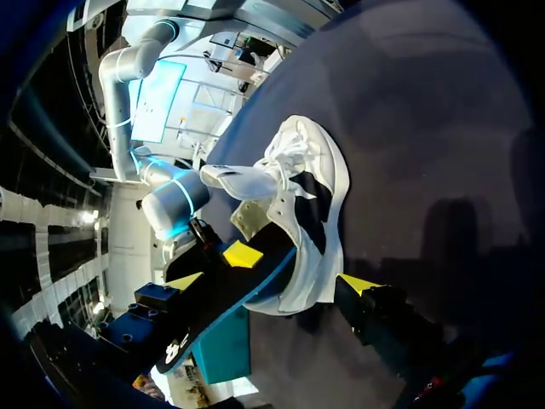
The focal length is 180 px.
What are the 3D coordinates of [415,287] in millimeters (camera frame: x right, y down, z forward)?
(148, 81, 127)

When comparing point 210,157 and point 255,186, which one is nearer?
point 255,186

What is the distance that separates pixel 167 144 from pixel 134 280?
18.499ft

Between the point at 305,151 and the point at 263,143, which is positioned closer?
the point at 305,151

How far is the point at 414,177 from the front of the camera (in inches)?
5.68

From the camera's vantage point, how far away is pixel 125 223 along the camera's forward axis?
17.100 feet

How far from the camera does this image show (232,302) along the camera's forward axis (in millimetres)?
129

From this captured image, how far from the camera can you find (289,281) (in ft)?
0.593

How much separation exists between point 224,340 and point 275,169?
1.407 ft

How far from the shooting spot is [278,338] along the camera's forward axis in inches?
11.73

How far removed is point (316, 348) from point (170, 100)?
2.305 meters

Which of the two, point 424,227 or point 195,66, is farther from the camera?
point 195,66

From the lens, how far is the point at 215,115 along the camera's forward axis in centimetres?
341.8

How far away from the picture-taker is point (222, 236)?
626 mm

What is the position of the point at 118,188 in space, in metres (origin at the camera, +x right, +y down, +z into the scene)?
(-5.852, -0.772, 5.061)

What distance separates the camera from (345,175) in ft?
0.708

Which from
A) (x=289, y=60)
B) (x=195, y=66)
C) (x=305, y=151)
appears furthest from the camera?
(x=195, y=66)

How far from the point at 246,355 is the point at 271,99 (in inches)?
28.29

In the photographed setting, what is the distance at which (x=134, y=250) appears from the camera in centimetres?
542.7

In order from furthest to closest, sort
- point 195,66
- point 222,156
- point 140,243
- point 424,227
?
1. point 140,243
2. point 195,66
3. point 222,156
4. point 424,227

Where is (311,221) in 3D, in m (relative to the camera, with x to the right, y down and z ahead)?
(0.045, 0.014, 0.196)

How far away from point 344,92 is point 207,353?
2.047 feet

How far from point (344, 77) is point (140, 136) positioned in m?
2.101
